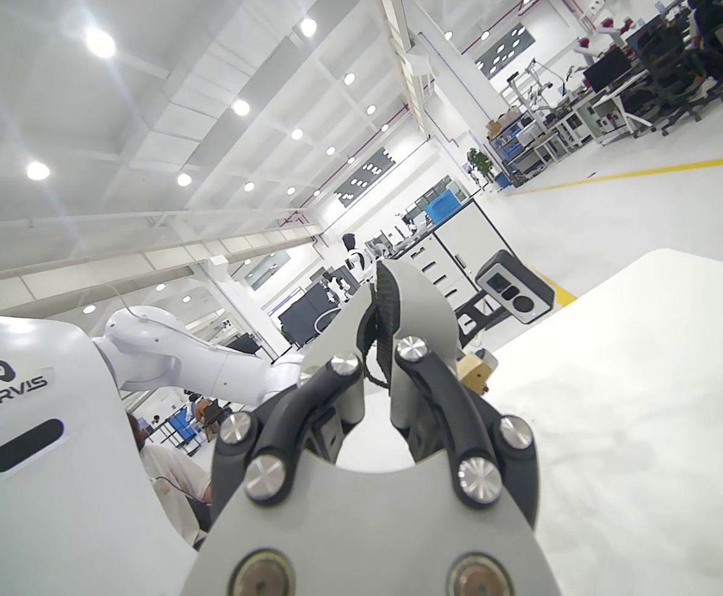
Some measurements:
### What's the distance to the point at (305, 404) from the camera position?
A) 13.7 centimeters
B) 7.7 centimeters
C) 4.3 centimeters
B

### If I'm looking through this camera, how far away is the point at (597, 399)?
A) 36.2 centimeters
B) 51.1 centimeters
A

### Please compare the point at (658, 456) and the point at (638, 205) and say which is nearer to the camera.
A) the point at (658, 456)
B) the point at (638, 205)
A

### Give the depth of the point at (287, 448) relative to the camera.
A) 14.6 centimeters
B) 9.9 centimeters
C) 6.7 centimeters
C

### Where along the depth axis is the point at (671, 210), counting from the camera?
A) 87.7 centimeters
B) 335.1 centimeters
C) 171.4 centimeters
D) 655.2 centimeters
C

### Depth estimate for the point at (657, 66), please.
A) 509.9 centimeters
B) 254.5 centimeters
B

